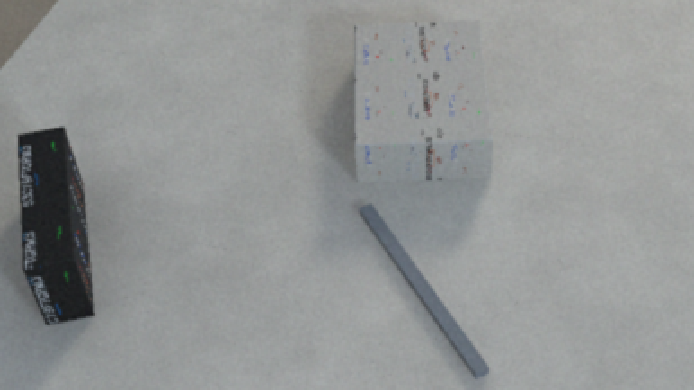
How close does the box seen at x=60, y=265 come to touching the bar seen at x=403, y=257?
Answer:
17.4 centimeters
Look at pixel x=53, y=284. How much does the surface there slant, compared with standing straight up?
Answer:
0°
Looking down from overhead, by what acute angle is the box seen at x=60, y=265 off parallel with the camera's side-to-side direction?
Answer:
78°
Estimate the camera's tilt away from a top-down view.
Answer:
44°
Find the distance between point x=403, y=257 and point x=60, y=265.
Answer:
20.6 centimeters
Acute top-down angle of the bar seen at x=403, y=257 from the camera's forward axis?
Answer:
23°
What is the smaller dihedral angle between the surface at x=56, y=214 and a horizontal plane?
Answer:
0°
